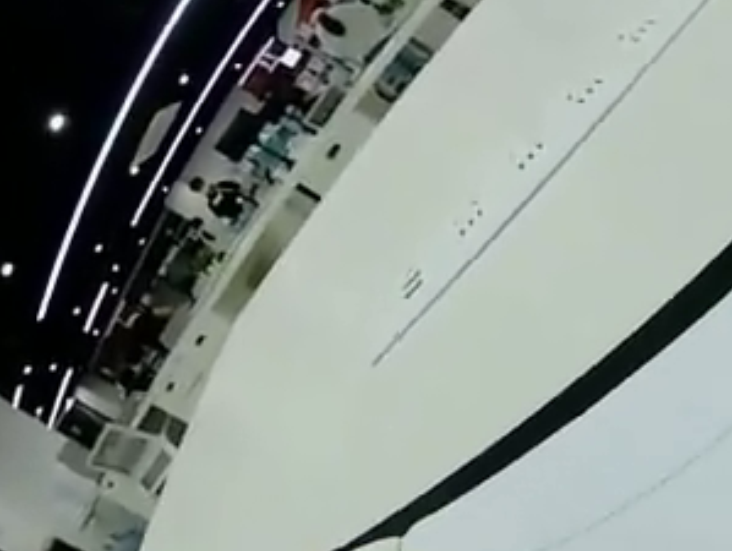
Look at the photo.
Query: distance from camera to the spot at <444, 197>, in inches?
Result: 11.7 inches
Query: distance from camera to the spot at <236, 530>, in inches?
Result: 10.0 inches
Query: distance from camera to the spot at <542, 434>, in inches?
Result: 4.5 inches
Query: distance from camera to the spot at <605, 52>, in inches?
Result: 8.3 inches
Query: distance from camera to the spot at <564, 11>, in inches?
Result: 12.0 inches
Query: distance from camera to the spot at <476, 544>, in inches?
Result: 3.9 inches
